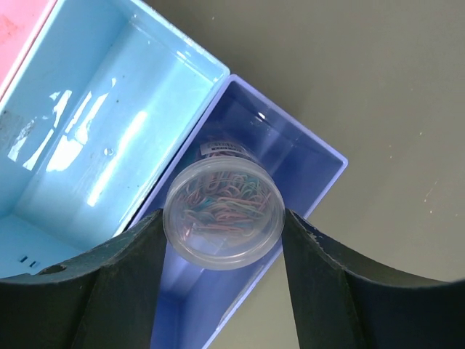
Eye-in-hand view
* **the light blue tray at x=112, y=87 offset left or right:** left: 7.6 cm
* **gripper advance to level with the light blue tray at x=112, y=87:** 8.6 cm
